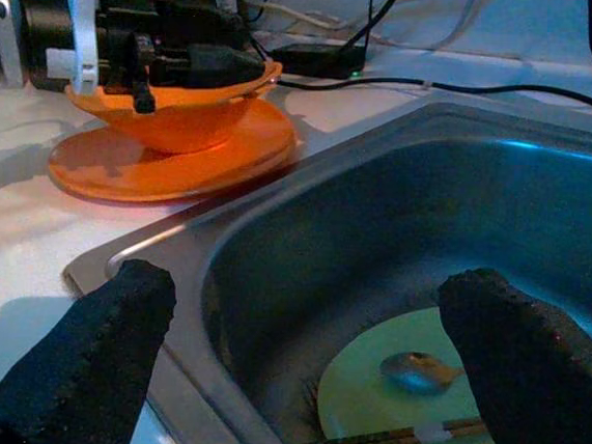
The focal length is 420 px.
Next: overall length of the small spoon.
[A] 4.6 inches
[B] 2.2 inches
[C] 9.3 inches
[D] 1.1 inches
B
What's the distance from my viewpoint to the small spoon?
[A] 23.6 inches
[B] 13.9 inches
B
how far apart the small spoon and the pale green plate
[A] 2.1 inches
[B] 1.4 inches
A
What depth does the camera see the pale green plate at?
[A] 21.0 inches
[B] 5.4 inches
[C] 13.3 inches
[D] 8.4 inches
C
